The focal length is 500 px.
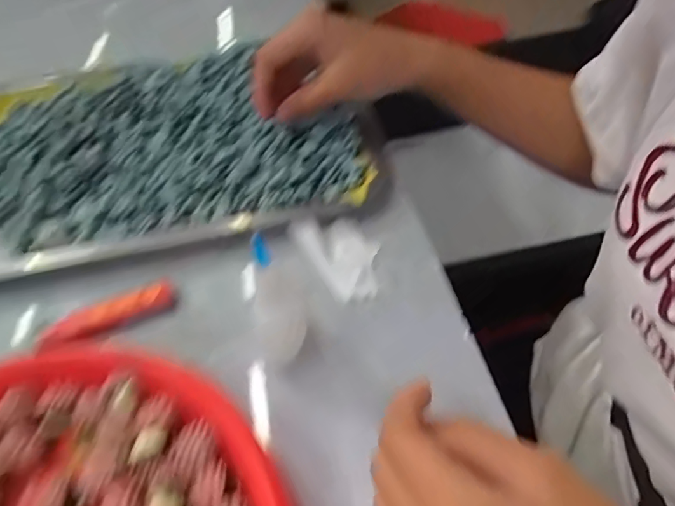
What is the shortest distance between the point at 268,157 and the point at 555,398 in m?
0.281

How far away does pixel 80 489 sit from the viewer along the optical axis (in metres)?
0.230

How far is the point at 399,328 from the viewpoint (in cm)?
28.5

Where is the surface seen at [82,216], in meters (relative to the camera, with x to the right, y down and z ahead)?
(-0.179, -0.026, 0.354)

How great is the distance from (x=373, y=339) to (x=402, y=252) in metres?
0.070

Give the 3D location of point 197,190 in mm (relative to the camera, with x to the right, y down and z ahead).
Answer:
(-101, -45, 365)

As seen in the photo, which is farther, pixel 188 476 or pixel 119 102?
pixel 119 102

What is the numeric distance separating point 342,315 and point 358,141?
0.147m

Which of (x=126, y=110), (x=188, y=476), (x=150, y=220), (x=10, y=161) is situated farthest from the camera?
(x=126, y=110)

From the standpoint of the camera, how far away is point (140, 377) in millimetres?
253

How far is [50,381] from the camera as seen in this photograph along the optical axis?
0.871 ft

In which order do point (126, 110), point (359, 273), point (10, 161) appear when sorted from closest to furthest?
point (359, 273) → point (10, 161) → point (126, 110)

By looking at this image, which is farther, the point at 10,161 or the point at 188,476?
the point at 10,161

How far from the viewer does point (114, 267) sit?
0.330 m

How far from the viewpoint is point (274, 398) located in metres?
0.258

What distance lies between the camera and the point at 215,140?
40.3cm

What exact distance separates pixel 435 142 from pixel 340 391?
580 millimetres

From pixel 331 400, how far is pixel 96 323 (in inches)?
5.72

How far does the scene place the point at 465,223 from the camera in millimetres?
722

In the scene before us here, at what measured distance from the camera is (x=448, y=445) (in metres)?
0.194

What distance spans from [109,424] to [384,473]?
13.8 centimetres

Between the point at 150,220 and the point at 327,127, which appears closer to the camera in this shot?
the point at 150,220

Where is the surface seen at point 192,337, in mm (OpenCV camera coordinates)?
(-84, 49, 292)
